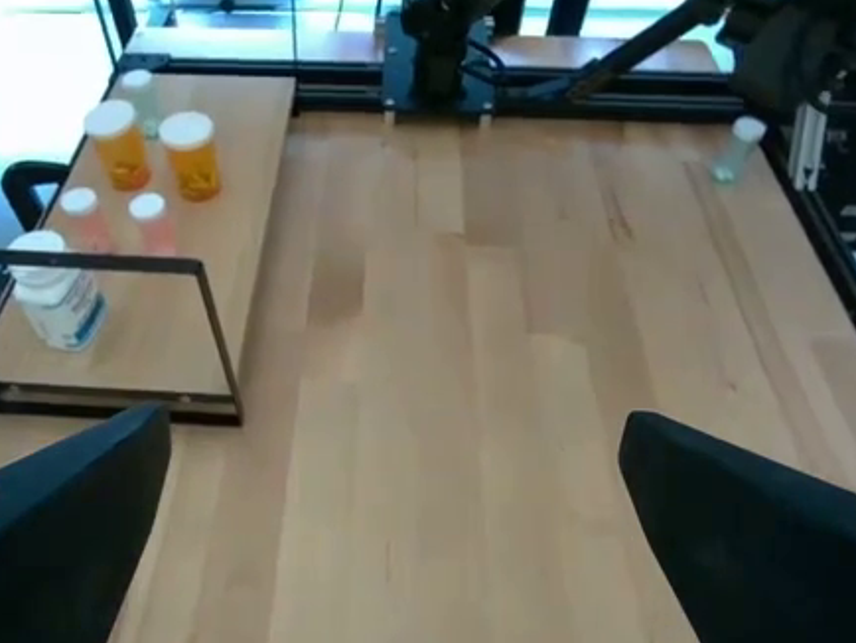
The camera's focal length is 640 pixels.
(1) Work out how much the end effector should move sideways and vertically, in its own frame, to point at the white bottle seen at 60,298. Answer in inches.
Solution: Move the gripper 8.0 in to the left and 3.0 in down.
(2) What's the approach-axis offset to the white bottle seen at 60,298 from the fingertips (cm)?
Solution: Approx. 32.0 cm.
